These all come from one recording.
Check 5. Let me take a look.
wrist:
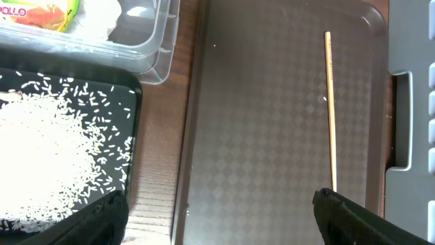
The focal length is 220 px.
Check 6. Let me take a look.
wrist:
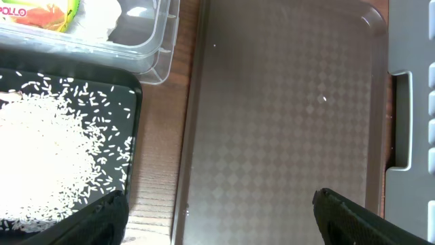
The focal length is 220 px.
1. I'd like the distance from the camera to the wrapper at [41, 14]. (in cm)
21.8 cm.
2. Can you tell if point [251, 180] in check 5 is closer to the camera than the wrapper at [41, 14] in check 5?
No.
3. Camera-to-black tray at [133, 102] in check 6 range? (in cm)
26.1 cm.
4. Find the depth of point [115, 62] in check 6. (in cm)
21.5 cm.
